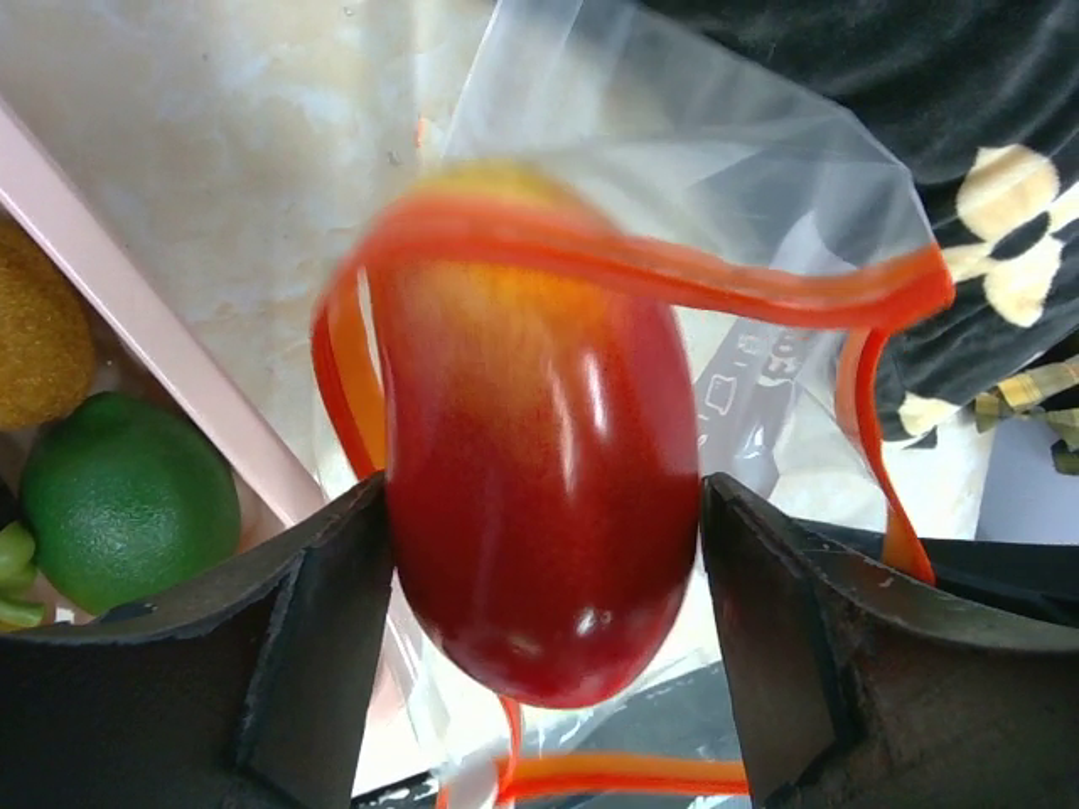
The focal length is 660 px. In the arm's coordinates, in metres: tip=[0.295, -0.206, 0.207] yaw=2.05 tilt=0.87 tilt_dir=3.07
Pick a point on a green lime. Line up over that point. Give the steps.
Green lime: at (128, 492)
Spot straight below the gripper: (552, 490)
Error right in the picture ≈ -0.089 m
Error up in the picture ≈ -0.021 m
Picture right, in the arm's axes = (cos(yaw), sin(yaw)) = (cos(2.05), sin(2.05)) = (-0.461, 0.887)
Picture up, in the arm's axes = (-sin(yaw), cos(yaw)) = (-0.887, -0.461)
Move = error right * picture right + error up * picture up = -0.089 * (-0.461, 0.887) + (-0.021) * (-0.887, -0.461) = (0.060, -0.069) m
New position = tip + move = (0.295, -0.206) + (0.060, -0.069) = (0.355, -0.275) m
Length of the move = sqrt(0.060^2 + (-0.069)^2) = 0.091 m
Already lined up (within 0.02 m)? 0.091 >= 0.02, so no
